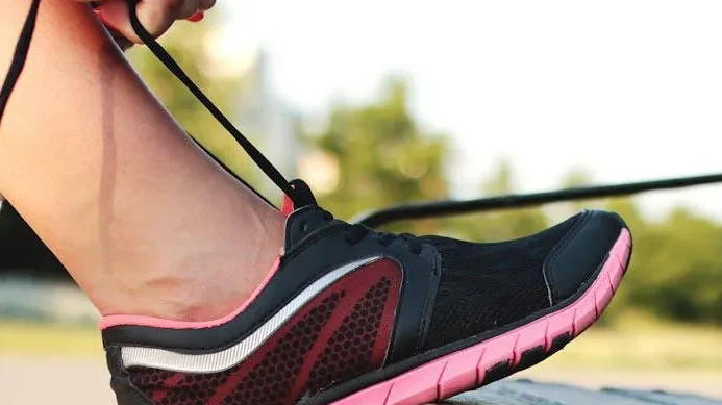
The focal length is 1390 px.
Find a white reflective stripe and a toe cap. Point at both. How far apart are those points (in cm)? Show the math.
White reflective stripe: at (242, 346), depth ≈ 66.2 cm
Toe cap: at (580, 253), depth ≈ 70.8 cm
Difference across the image ≈ 17.2 cm
Depth difference = 70.8 - 66.2 = 4.6 cm
Straight-line distance = sqrt(difference across the image^2 + depth difference^2) = sqrt(17.2^2 + 4.6^2) = 17.8 cm
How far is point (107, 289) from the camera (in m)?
0.664
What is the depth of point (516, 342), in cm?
67.4
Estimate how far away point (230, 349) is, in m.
0.662
